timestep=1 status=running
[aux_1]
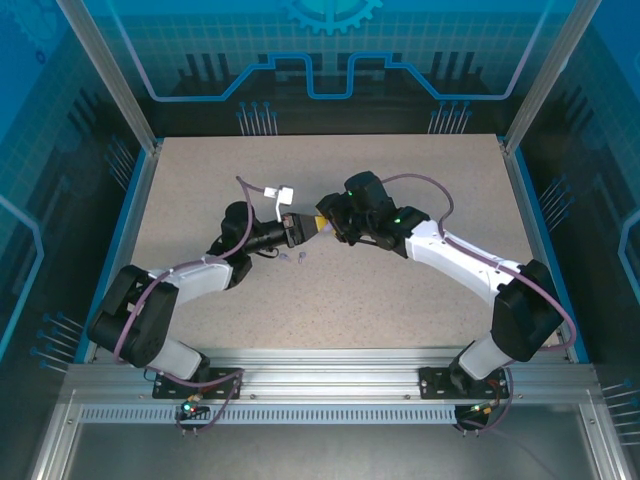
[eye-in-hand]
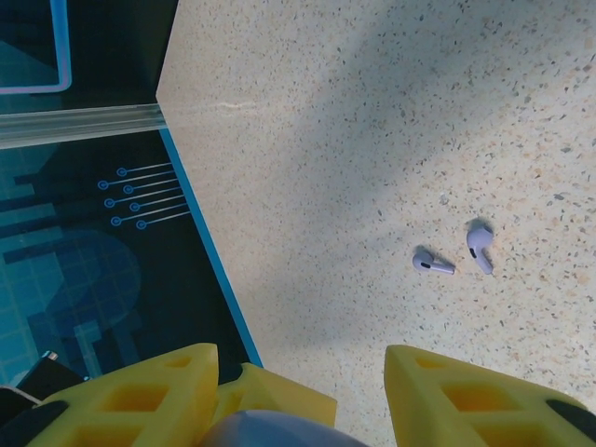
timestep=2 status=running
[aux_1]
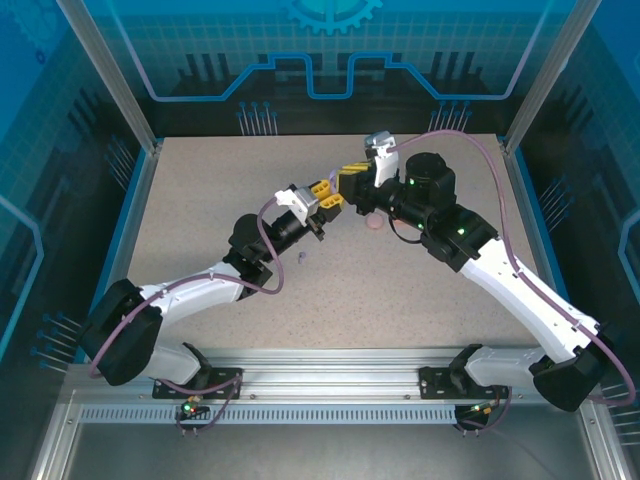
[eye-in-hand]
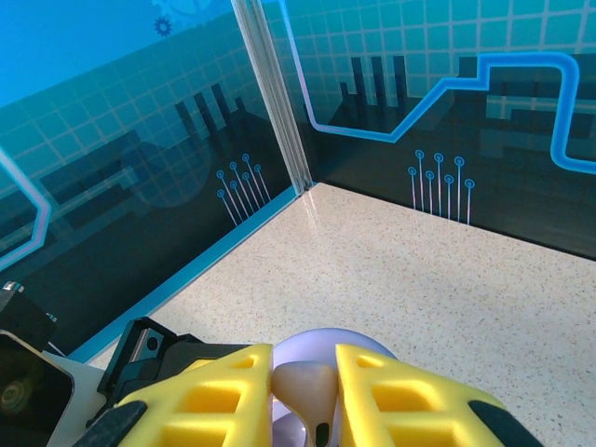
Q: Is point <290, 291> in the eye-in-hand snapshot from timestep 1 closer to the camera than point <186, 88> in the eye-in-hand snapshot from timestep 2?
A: Yes.
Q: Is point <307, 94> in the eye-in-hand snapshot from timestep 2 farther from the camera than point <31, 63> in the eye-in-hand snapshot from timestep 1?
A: Yes.
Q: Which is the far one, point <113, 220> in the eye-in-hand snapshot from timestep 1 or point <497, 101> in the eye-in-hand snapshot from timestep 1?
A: Point <113, 220> in the eye-in-hand snapshot from timestep 1.
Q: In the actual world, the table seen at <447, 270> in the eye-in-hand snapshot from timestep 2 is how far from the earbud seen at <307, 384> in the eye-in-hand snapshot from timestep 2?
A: ~56.1 cm.
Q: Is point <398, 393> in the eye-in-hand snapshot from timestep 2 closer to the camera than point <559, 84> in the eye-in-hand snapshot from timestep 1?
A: Yes.
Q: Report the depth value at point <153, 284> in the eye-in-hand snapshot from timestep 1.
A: ~65.8 cm.
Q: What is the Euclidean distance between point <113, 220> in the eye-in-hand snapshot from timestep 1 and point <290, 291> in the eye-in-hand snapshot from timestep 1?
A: ~38.6 cm.
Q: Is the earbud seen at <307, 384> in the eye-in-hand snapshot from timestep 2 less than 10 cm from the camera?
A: Yes.
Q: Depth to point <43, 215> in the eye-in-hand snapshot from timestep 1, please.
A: ~61.0 cm.
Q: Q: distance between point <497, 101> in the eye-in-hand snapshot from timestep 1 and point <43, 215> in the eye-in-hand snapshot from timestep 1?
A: ~68.0 cm.
